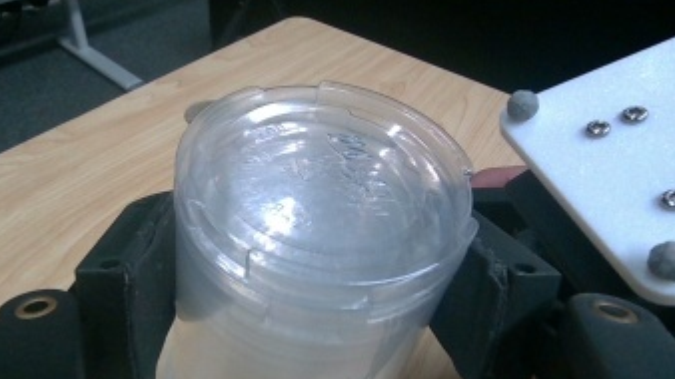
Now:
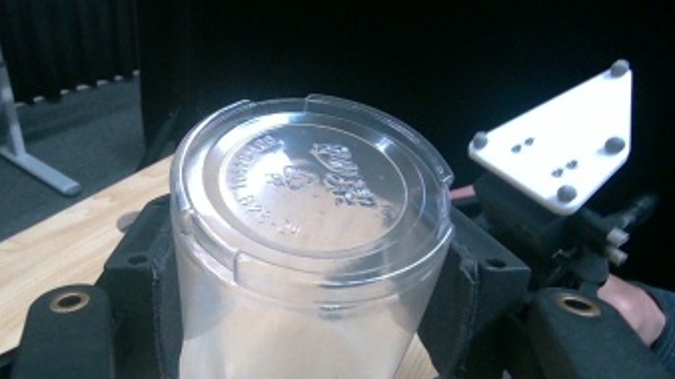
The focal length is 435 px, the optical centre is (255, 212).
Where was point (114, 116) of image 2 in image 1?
[179, 8]
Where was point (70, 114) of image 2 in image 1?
[134, 5]
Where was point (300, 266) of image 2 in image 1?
moved
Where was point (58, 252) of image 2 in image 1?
[115, 146]
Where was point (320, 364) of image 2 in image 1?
moved
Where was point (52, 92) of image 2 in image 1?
out of view
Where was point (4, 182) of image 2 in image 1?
[68, 77]
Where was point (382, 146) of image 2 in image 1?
moved
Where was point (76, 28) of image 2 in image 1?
out of view
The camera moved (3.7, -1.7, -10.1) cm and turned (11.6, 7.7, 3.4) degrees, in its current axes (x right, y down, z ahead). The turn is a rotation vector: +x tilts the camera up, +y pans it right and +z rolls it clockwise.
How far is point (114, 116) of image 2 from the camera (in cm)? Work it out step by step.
Match in image 1: (179, 8)
Lens distortion: small
With the camera's turn undone = (179, 8) rotated by (-11.6, -7.7, -3.4) degrees = (115, 109)
Disparity in y = 109 − 116 = -7 px, too small to triangulate
Depth ≈ 220.7 cm
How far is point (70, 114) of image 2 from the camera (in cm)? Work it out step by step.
Match in image 1: (134, 5)
Lens distortion: small
With the camera's turn undone = (134, 5) rotated by (-11.6, -7.7, -3.4) degrees = (70, 107)
Disparity in y = 107 − 114 = -7 px, too small to triangulate
Depth ≈ 218.0 cm
